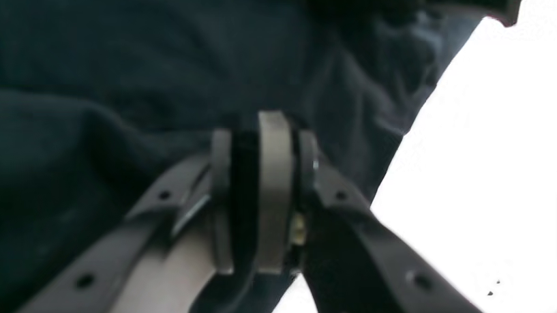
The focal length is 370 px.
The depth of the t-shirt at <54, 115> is 132 millimeters.
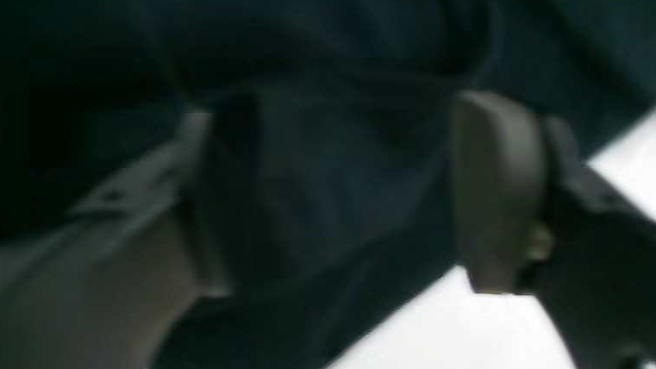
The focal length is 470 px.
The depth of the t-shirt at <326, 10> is 169 millimeters.
